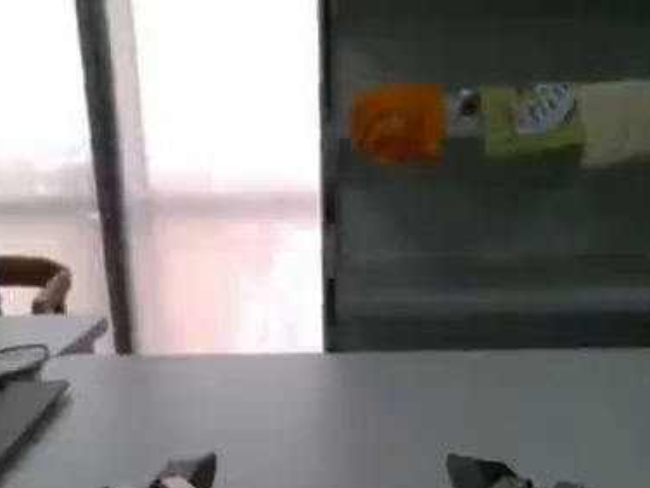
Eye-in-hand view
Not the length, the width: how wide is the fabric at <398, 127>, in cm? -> About 18.4 cm
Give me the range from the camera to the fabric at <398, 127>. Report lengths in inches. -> About 43.7 in
